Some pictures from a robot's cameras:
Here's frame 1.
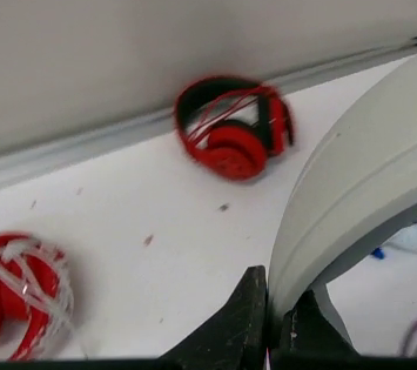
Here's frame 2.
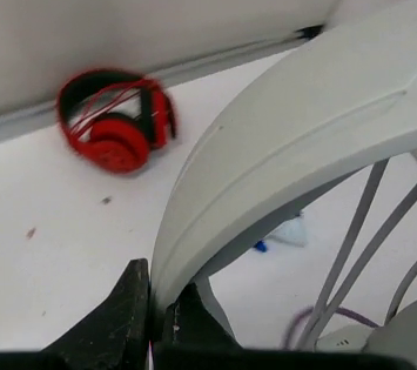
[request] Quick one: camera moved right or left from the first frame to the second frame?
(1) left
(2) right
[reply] (2)
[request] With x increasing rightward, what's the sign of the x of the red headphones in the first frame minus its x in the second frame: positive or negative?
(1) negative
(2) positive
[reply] (2)
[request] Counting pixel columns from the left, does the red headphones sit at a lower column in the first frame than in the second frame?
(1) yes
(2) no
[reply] (2)
